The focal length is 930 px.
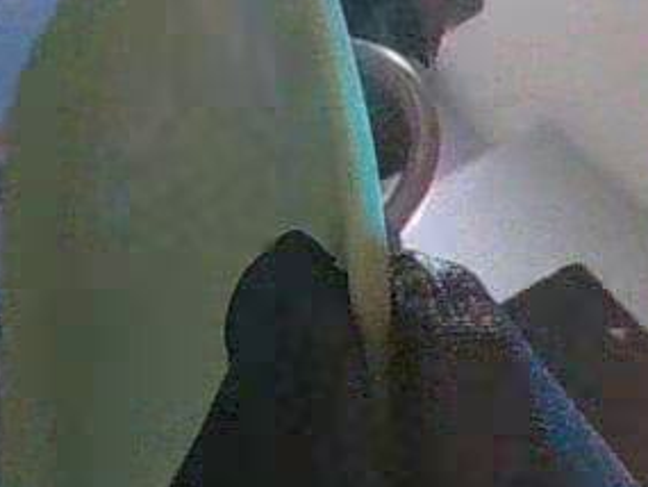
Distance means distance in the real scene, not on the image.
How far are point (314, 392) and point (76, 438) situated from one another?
14.4cm

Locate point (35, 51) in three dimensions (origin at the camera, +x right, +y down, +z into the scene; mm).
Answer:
(-72, -48, 224)

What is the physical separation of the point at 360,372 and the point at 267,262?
17mm

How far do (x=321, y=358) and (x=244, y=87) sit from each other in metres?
0.085

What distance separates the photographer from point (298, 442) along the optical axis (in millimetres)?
65

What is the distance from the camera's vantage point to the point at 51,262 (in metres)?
0.214

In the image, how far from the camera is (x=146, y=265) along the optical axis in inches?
7.13

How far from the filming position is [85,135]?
0.204 meters

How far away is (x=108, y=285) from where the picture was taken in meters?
0.193

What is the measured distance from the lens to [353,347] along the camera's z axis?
7.3 cm

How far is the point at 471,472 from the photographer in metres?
0.064

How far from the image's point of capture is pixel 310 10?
0.344 feet

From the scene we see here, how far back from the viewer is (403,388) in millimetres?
71

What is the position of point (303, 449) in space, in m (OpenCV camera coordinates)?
(-0.002, 0.014, 0.065)

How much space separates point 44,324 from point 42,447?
0.028 meters

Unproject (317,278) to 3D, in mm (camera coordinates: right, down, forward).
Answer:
(-1, 3, 80)
